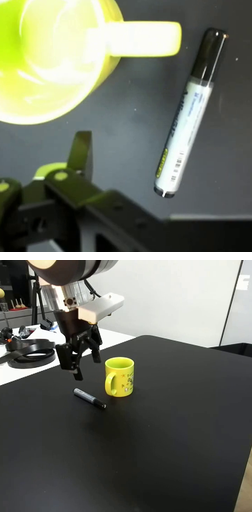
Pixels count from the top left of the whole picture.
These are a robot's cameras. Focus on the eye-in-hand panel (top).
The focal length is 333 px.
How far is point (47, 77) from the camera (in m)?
0.247
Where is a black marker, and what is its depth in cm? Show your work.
Position in the image: (189, 114)
Endpoints: (161, 196), (219, 29)
Size in the image = √((219 − 161)² + (196 − 29)²) = 177 px
Physical size ≈ 12.8 cm
Distance from the camera = focal length × physical size ÷ size in the image = 333 × 12.8 ÷ 177 = 24.1 cm
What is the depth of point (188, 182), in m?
0.267
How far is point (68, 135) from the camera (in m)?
0.269
